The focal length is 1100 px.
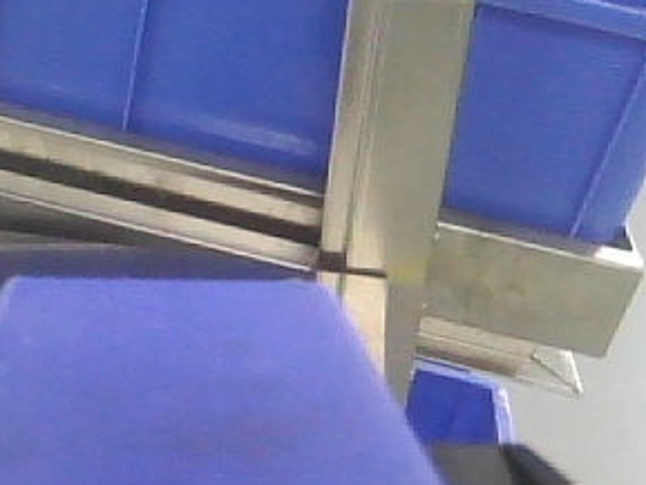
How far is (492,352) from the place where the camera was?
734 mm

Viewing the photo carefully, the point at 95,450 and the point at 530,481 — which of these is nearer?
the point at 95,450

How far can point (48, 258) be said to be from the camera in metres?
0.62

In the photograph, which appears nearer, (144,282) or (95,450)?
(95,450)

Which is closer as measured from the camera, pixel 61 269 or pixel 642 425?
pixel 61 269

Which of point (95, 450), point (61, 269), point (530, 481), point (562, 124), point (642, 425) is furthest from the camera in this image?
point (642, 425)

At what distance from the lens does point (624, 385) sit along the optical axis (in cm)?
188.1

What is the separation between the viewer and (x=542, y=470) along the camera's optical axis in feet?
0.37

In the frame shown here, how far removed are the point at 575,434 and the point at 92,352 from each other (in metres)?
1.72

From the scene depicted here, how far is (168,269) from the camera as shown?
644mm

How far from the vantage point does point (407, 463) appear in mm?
87

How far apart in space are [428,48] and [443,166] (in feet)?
0.22

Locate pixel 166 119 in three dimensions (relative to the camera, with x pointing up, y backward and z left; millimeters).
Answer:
(78, -689, 98)

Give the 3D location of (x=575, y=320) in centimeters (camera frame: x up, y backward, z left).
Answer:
(-4.8, -70.4, -15.2)

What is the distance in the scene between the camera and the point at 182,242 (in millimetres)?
662

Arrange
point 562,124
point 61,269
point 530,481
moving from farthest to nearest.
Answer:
point 562,124 → point 61,269 → point 530,481

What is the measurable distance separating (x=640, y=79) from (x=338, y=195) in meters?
0.19

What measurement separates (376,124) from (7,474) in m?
0.53

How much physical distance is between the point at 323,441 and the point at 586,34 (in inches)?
23.43

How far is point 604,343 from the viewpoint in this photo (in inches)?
27.71

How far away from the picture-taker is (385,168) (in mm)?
616

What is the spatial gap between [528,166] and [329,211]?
135mm

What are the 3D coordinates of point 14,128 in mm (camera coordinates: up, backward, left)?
(71, -667, 191)
